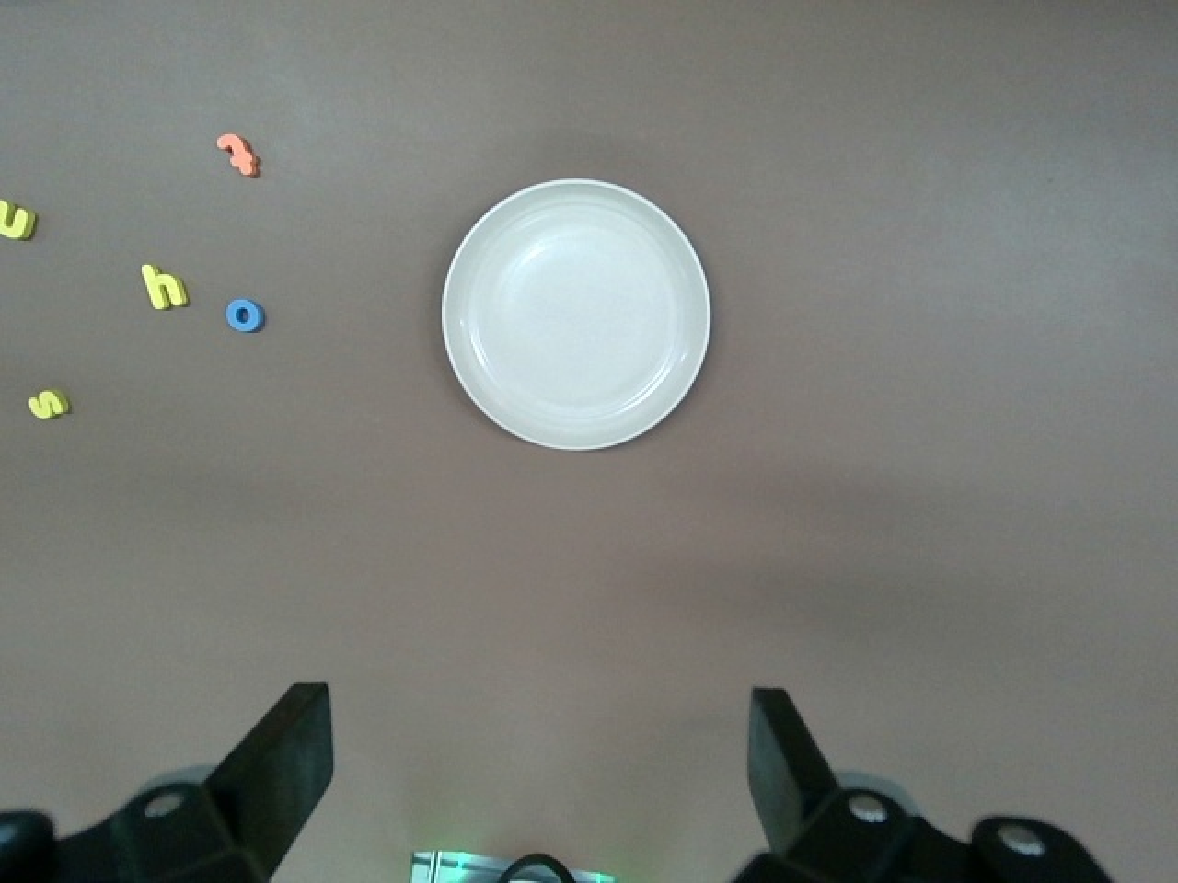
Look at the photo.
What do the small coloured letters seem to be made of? They seem to be made of plastic or foam.
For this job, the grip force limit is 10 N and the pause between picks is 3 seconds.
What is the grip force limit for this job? The grip force limit is 10 N.
Across, is the beige plate located at <577, 313> bigger than 30 centimetres? no
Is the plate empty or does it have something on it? The plate is empty.
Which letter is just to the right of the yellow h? The blue o
